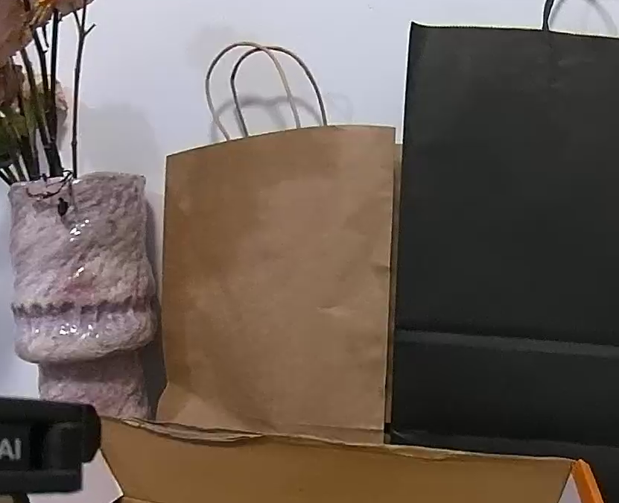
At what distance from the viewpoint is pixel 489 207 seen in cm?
31.7

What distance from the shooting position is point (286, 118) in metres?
0.474

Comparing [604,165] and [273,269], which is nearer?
[604,165]

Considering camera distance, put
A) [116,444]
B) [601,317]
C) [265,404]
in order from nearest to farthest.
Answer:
[601,317] < [116,444] < [265,404]

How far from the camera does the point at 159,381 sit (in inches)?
19.54

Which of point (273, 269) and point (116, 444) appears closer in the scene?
point (116, 444)

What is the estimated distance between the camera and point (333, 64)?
1.504ft

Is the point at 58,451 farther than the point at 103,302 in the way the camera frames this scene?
No

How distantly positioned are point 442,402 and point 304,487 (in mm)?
99

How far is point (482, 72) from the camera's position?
32.1 cm

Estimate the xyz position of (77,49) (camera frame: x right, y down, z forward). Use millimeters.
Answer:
(-231, -211, 493)

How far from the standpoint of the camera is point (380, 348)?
371 mm

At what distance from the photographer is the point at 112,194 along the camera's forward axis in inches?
16.85

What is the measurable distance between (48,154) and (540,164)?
35.8cm

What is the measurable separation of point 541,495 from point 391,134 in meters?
0.263

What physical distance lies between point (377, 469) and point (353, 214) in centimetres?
17.8

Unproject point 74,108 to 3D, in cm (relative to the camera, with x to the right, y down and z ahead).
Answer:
(-24.6, -16.0, 53.3)

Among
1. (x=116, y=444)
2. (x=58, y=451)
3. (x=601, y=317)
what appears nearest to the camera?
(x=58, y=451)

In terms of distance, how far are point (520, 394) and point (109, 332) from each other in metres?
0.310

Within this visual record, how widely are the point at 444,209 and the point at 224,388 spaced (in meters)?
0.218

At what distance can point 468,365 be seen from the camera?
0.317 m

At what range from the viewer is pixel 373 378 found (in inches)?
14.53

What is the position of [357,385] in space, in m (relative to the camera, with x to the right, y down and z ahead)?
(0.033, 0.092, 0.371)
